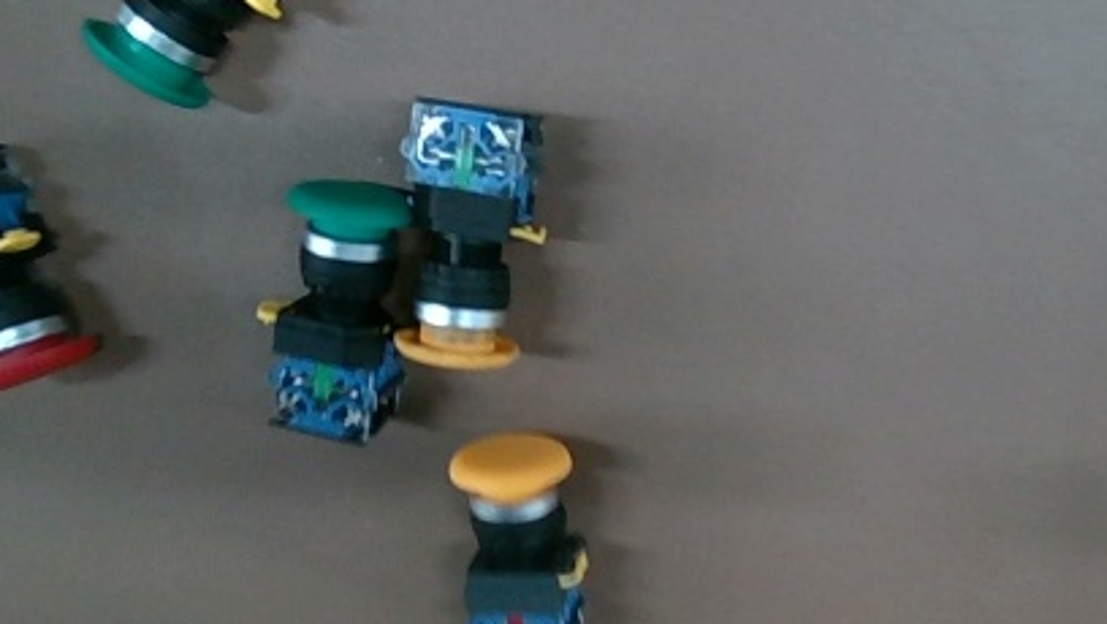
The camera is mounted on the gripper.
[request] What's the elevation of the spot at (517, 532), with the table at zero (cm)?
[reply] 2.9
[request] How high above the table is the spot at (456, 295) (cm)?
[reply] 3.1
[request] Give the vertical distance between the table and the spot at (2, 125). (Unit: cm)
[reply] 0.0
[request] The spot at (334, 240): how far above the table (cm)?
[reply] 3.2
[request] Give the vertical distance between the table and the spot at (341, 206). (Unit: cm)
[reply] 3.3
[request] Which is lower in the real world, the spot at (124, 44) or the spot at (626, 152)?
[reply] spot at (626, 152)
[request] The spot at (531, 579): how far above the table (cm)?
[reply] 2.9
